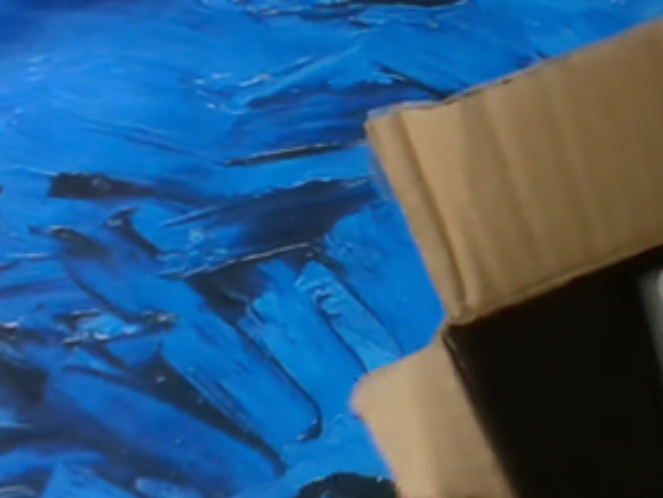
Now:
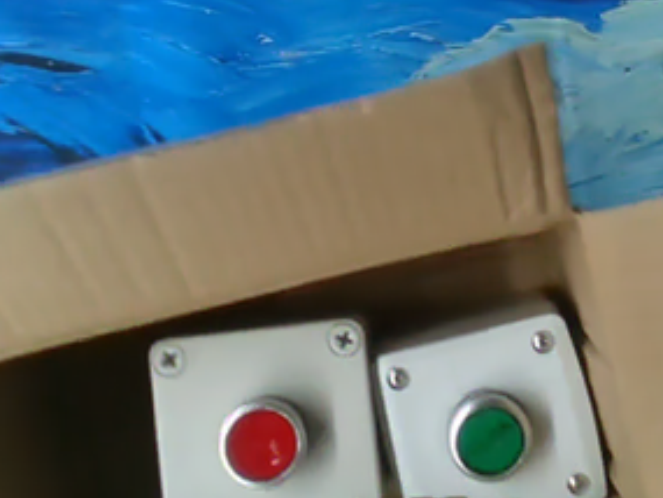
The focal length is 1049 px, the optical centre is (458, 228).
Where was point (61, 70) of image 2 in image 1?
[434, 4]
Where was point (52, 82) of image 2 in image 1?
[424, 18]
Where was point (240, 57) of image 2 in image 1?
out of view
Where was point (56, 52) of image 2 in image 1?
out of view
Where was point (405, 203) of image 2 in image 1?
out of view
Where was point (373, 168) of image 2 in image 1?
out of view
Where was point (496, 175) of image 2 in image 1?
out of view
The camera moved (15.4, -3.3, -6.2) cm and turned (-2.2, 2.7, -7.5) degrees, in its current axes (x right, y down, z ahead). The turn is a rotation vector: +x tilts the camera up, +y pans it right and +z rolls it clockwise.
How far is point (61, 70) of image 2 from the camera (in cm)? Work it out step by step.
In image 1: (434, 4)
Lens distortion: small
Corrected for the turn = (434, 4) rotated by (2.2, -2.7, 7.5) degrees = (417, -43)
Shift in x = 417 − 61 = 356 px
Pixels from centre = 417 − 458 = -41 px
Depth = (focal length × move right − pixels from centre × move ahead) ÷ shift = (1049 × 15.4 − (-41) × (-6.2)) ÷ 356 = (16154.6 − 254.2) ÷ 356 = 15900.4 ÷ 356 = 44.7 cm
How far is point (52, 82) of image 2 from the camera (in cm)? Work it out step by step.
In image 1: (424, 18)
Lens distortion: small
Corrected for the turn = (424, 18) rotated by (2.2, -2.7, 7.5) degrees = (405, -31)
Shift in x = 405 − 52 = 353 px
Pixels from centre = 405 − 458 = -53 px
Depth = (focal length × move right − pixels from centre × move ahead) ÷ shift = (1049 × 15.4 − (-53) × (-6.2)) ÷ 353 = (16154.6 − 328.6) ÷ 353 = 15826 ÷ 353 = 44.8 cm
